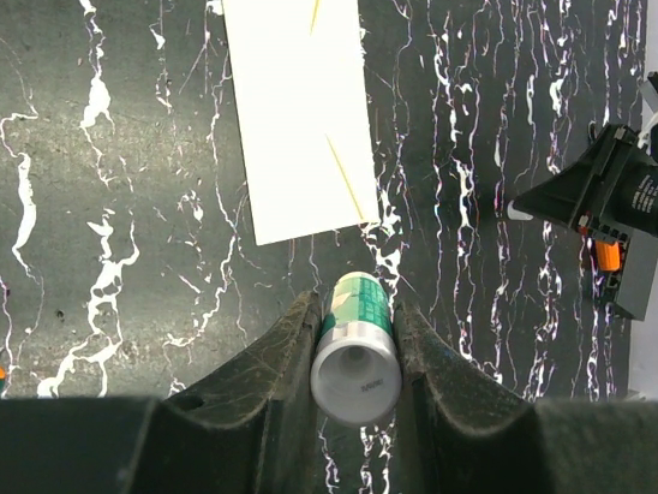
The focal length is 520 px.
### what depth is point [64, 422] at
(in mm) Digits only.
34

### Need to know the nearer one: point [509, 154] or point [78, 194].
point [78, 194]

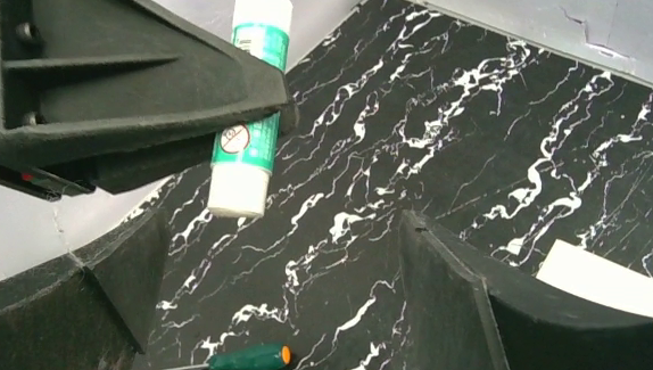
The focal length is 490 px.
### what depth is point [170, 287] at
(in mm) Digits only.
603

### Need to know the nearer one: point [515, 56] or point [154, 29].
point [154, 29]

